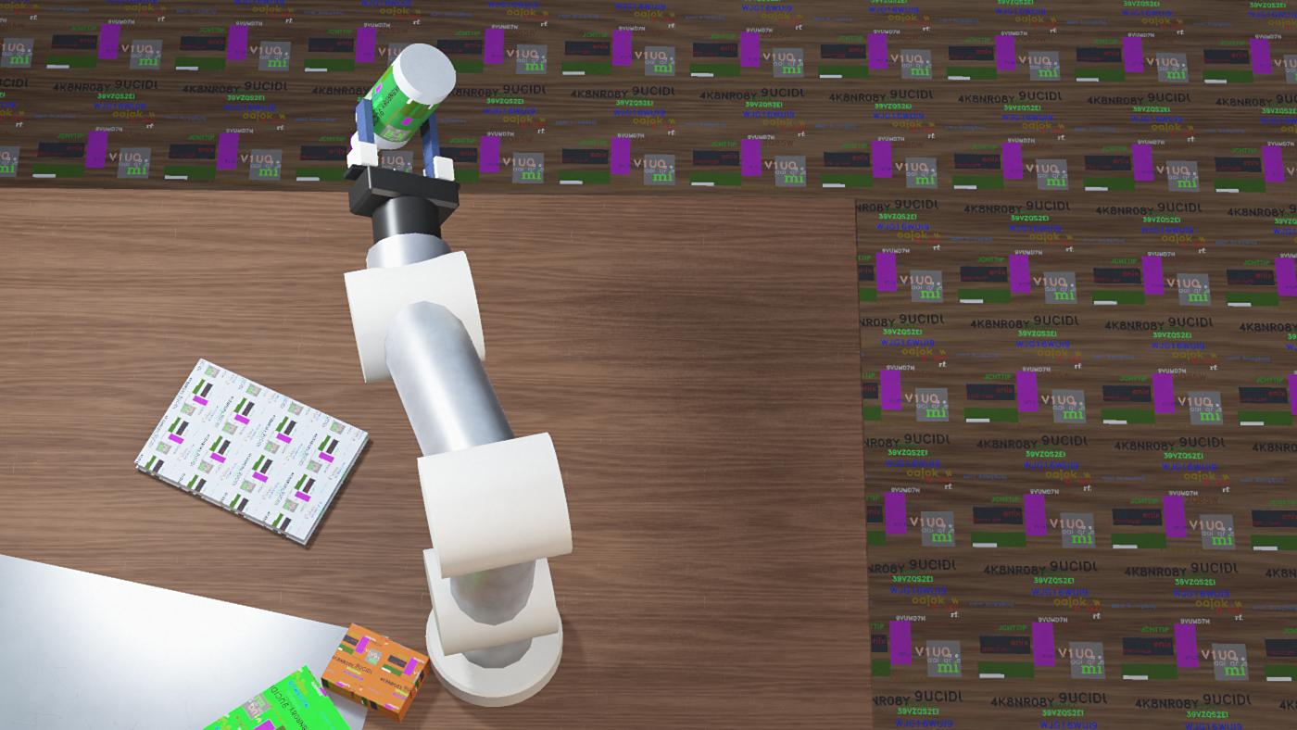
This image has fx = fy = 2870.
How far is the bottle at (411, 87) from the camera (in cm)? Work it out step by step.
Actual span ≈ 10.7 cm
Opposite edges: (374, 132), (442, 53)
Apparent span = sqrt((442 - 374)^2 + (132 - 53)^2) = 104 px
Distance from the camera = focal length * actual span / apparent span = 2870 * 10.7 / 104 = 295.3 cm
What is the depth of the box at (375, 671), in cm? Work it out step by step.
Actual span ≈ 9.6 cm
Opposite edges: (335, 653), (417, 691)
Apparent span = sqrt((417 - 335)^2 + (691 - 653)^2) = 90 px
Distance from the camera = focal length * actual span / apparent span = 2870 * 9.6 / 90 = 306.1 cm
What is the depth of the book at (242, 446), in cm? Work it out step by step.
Actual span ≈ 21.2 cm
Opposite edges: (166, 411), (337, 489)
Apparent span = sqrt((337 - 166)^2 + (489 - 411)^2) = 188 px
Distance from the camera = focal length * actual span / apparent span = 2870 * 21.2 / 188 = 323.6 cm
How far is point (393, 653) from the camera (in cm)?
299.1
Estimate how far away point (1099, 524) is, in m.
4.141
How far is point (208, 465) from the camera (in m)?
3.108
